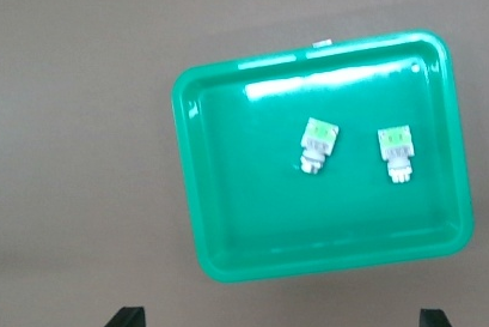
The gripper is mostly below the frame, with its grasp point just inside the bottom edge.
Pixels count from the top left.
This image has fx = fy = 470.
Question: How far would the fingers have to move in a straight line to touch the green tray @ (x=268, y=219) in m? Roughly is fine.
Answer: 0.43 m.

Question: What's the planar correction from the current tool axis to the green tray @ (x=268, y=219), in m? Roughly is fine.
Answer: Left 0.05 m, then down 0.07 m.

